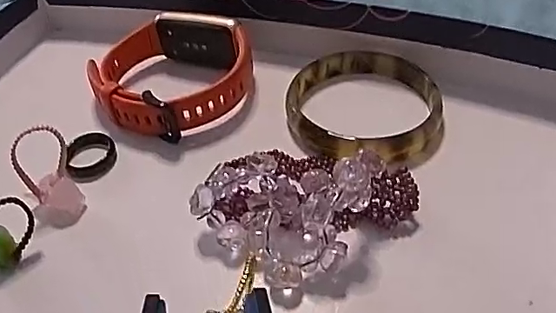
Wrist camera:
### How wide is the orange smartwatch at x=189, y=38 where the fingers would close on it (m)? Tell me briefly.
I'd estimate 0.067 m.

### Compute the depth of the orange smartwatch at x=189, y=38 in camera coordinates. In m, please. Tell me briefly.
Around 0.235 m.

